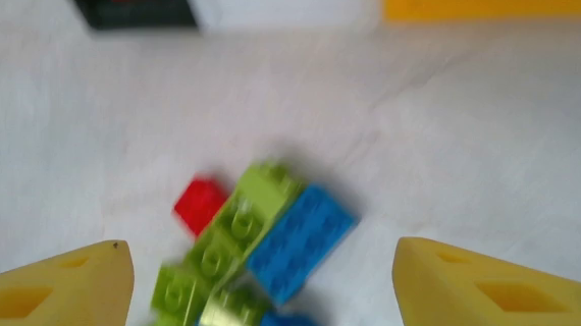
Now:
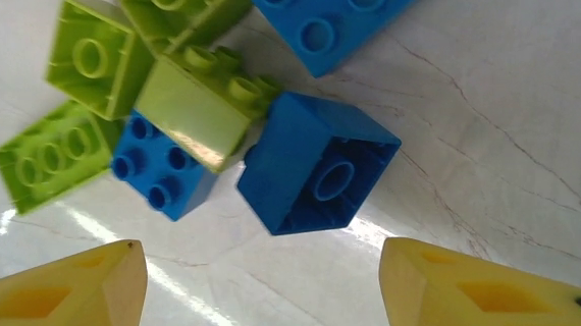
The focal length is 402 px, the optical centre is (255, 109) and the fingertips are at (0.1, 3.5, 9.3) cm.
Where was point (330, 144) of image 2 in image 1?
out of view
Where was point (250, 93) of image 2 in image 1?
[252, 312]
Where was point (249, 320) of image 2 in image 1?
out of view
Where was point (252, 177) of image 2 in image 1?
out of view
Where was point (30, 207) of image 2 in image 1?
out of view
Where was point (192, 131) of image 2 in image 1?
out of view
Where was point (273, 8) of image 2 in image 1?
[257, 272]
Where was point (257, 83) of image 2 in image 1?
[256, 306]
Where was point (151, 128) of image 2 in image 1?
out of view
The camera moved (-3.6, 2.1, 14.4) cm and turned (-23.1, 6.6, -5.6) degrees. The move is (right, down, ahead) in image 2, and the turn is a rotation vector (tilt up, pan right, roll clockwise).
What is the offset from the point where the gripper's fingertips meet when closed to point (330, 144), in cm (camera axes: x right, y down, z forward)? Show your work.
Same point in image 1: out of view, so can't triangulate
Depth by eye ≈ 9.9 cm
Right of the camera = (x - centre x) × depth / focal length = (330 - 255) × 9.9 / 402 = 1.8 cm
Down from the camera = (y - centre y) × depth / focal length = (144 - 109) × 9.9 / 402 = 0.9 cm
From the fingertips = (right, down, depth) - fingertips = (1.8, 0.9, 9.9) - (0.1, 3.5, 9.3) = (1.7, -2.6, 0.6) cm
Would the fingertips close on that exact spot? no
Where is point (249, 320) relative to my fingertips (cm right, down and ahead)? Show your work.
Same point in image 1: out of view, so can't triangulate
Depth by eye ≈ 14.9 cm
Right of the camera = (x - centre x) × depth / focal length = (249 - 255) × 14.9 / 402 = -0.2 cm
Down from the camera = (y - centre y) × depth / focal length = (320 - 109) × 14.9 / 402 = 7.8 cm
From the fingertips = (right, down, depth) - fingertips = (-0.2, 7.8, 14.9) - (0.1, 3.5, 9.3) = (-0.3, 4.3, 5.6) cm
Would the fingertips close on that exact spot? no
